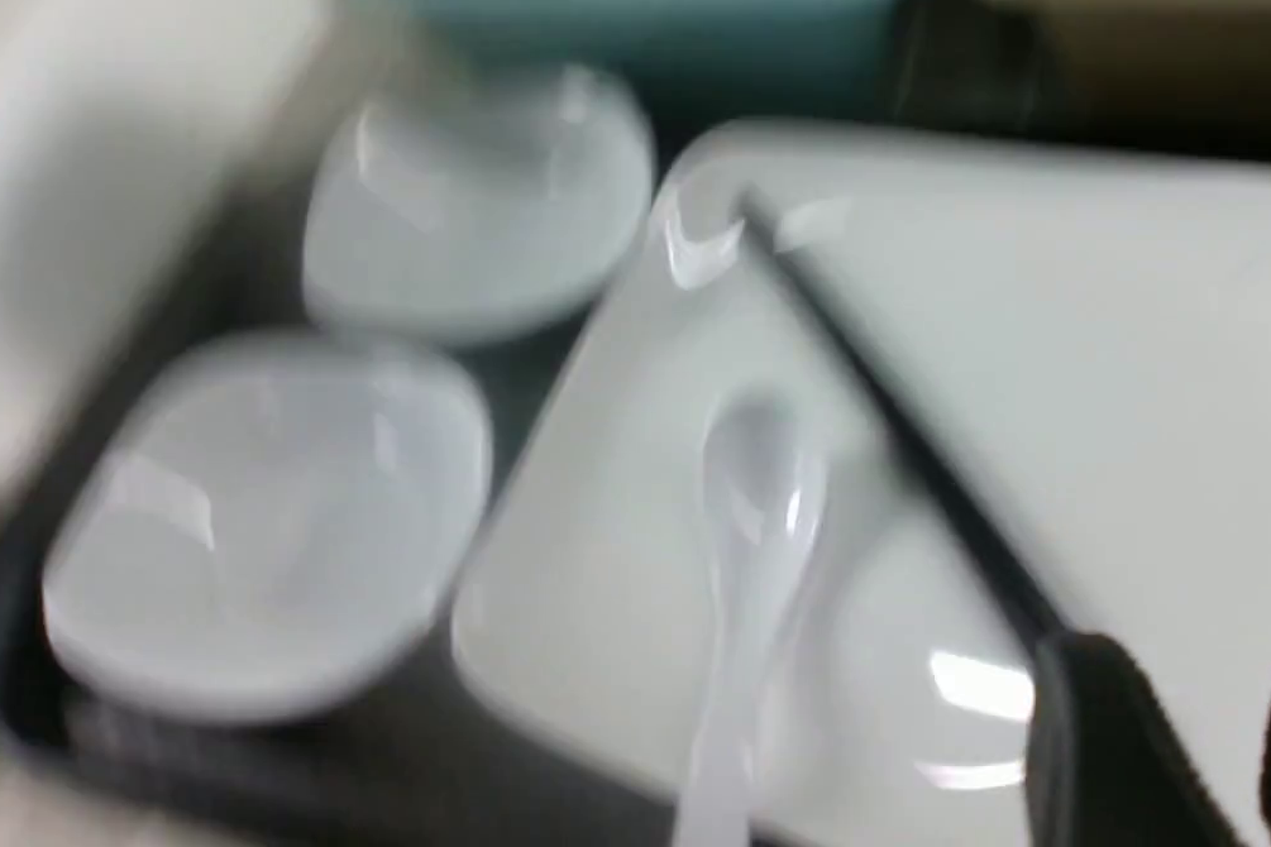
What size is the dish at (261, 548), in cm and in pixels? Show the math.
True size ≈ 12.7 cm
Edge pixels: (182, 719), (351, 346)
Size in pixels = sqrt((351 - 182)^2 + (719 - 346)^2) = 409 px
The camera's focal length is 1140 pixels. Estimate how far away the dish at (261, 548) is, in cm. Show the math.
Distance = focal length * true size / size in pixels = 1140 * 12.7 / 409 = 35.4 cm
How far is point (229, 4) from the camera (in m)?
0.459
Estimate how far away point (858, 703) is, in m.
0.303
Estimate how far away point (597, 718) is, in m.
0.311
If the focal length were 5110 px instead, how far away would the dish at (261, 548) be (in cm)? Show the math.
Distance = focal length * true size / size in pixels = 5110 * 12.7 / 409 = 158.7 cm
